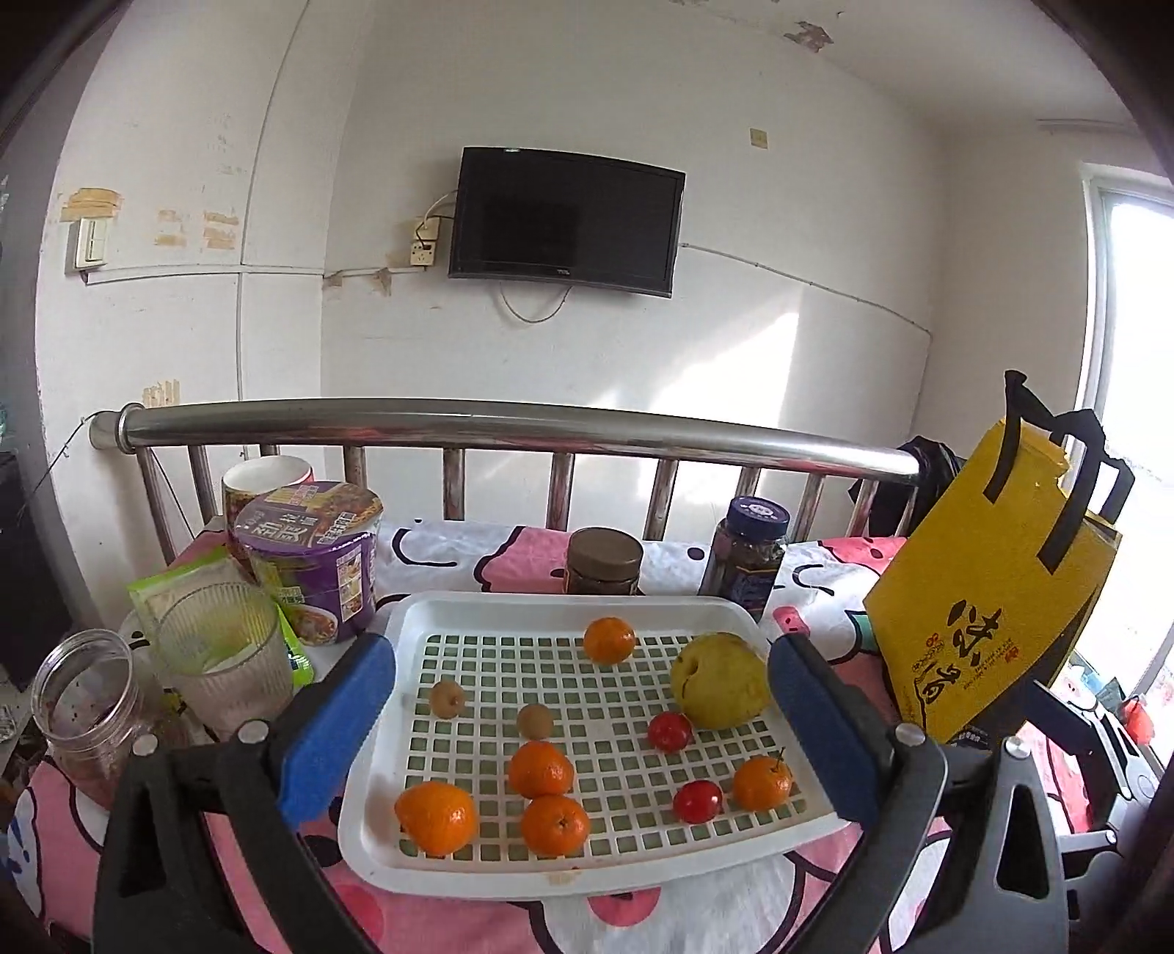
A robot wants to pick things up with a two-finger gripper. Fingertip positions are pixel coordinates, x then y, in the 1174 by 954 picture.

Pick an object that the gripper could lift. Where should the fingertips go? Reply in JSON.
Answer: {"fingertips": [[718, 784], [791, 799]]}

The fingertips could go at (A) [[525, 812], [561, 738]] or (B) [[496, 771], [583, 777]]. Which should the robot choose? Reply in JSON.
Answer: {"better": "B", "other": "finger_hits_object"}

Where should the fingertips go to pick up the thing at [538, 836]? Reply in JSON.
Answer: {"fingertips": [[501, 814], [592, 803]]}

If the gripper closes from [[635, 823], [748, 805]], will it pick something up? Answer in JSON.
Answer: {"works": false, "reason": "blocked"}

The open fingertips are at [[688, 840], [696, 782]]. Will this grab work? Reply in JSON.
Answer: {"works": true}

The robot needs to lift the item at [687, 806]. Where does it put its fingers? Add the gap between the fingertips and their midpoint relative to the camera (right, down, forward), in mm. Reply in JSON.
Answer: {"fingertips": [[689, 845], [694, 777]], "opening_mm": 53, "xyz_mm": [68, 186, 225]}

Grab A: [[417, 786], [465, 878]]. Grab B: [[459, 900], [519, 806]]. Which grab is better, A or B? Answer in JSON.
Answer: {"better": "A", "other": "misses"}

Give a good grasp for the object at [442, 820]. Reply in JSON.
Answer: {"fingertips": [[385, 837], [497, 818]]}

